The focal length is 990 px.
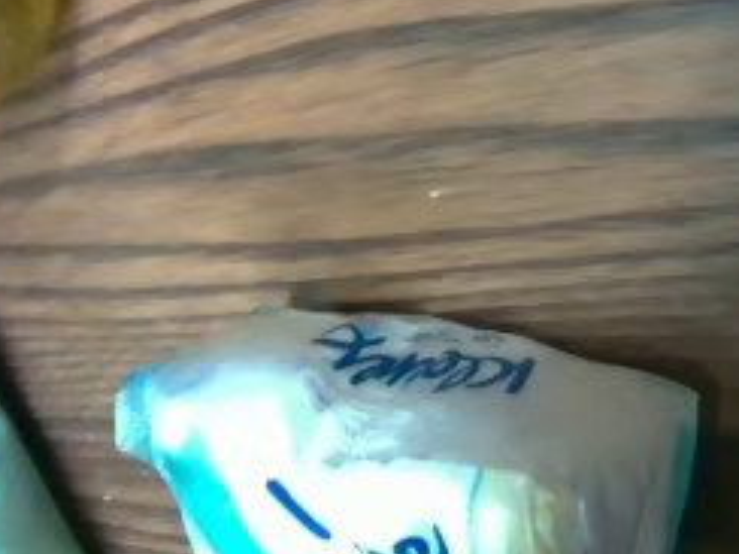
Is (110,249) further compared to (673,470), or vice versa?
(110,249)

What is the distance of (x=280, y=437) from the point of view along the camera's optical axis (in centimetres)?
9.7

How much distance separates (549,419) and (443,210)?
2.4 cm

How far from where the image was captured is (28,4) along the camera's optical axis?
11.4cm

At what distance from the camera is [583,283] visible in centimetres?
8.8

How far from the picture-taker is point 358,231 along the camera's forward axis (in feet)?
0.34

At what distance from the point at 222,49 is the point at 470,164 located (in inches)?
1.22

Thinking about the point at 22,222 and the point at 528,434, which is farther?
the point at 22,222

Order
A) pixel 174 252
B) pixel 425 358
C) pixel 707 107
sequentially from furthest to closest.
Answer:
pixel 174 252
pixel 425 358
pixel 707 107

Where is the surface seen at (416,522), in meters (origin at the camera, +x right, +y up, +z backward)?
(0.004, -0.022, -0.088)

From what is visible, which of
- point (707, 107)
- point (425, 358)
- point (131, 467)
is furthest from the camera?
point (131, 467)

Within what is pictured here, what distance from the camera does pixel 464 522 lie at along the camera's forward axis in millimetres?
83

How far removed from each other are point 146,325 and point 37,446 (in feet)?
0.14

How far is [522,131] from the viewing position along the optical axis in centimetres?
8.7

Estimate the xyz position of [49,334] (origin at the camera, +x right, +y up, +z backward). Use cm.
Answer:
(-4.4, -0.8, -15.0)

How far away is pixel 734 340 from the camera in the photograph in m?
0.08

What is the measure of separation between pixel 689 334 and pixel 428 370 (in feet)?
0.08

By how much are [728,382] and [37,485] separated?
0.385 ft

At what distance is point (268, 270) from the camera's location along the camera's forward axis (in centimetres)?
11.5

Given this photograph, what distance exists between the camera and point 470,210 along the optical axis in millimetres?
94

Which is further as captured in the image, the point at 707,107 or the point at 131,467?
the point at 131,467

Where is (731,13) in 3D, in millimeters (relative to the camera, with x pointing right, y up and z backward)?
(27, 20, -71)

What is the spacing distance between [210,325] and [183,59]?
3.3cm
